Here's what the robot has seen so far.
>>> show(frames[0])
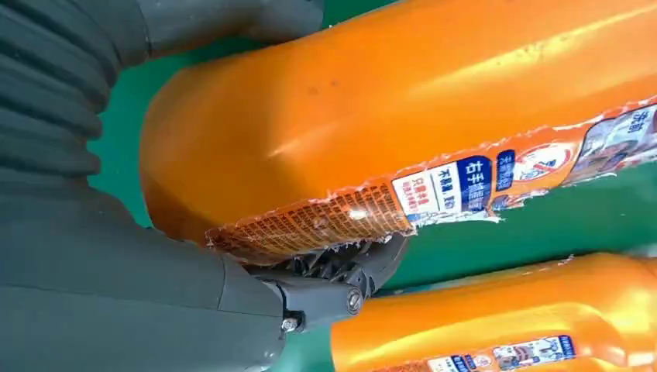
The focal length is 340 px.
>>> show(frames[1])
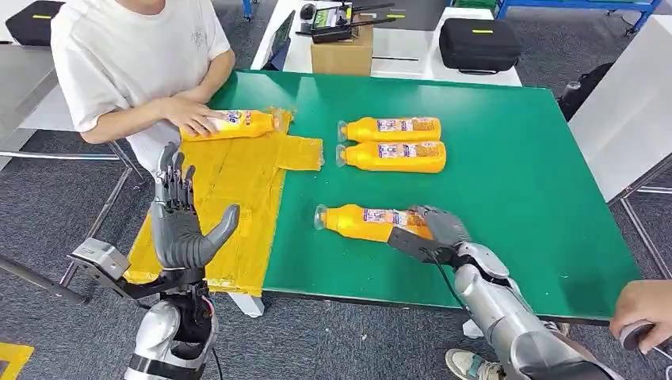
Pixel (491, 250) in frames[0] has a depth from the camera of 19.4 cm.
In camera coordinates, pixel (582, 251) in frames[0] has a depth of 19.1 cm.
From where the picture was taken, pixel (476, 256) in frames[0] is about 20.0 cm away.
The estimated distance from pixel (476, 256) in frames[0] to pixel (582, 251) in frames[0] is 5.9 cm.
